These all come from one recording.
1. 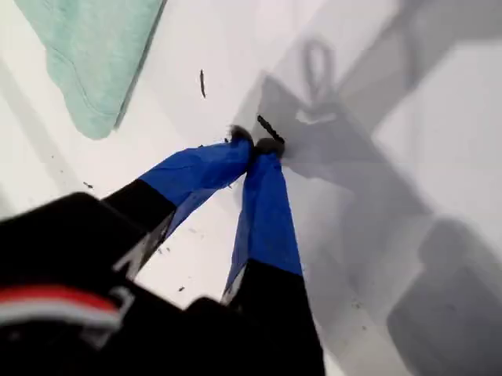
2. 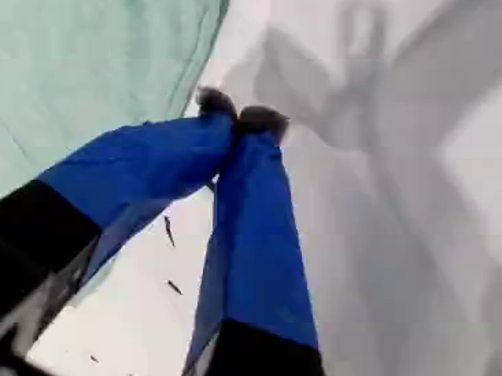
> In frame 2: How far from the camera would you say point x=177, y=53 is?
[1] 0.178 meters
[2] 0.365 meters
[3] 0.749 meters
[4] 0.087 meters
[1] 0.178 meters
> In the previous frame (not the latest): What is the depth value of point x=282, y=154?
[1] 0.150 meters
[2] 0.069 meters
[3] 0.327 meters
[1] 0.150 meters
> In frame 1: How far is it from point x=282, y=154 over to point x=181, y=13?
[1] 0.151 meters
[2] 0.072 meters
[2] 0.072 meters
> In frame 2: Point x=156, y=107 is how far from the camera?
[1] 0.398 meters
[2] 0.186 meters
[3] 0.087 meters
[2] 0.186 meters
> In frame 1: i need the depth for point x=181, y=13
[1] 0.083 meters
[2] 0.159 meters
[2] 0.159 meters
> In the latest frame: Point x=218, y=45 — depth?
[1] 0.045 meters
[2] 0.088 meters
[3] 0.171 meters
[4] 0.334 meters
[3] 0.171 meters
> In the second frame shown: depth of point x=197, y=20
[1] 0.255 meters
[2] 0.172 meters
[2] 0.172 meters
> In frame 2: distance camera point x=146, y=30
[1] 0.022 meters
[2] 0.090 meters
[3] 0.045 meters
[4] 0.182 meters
[4] 0.182 meters
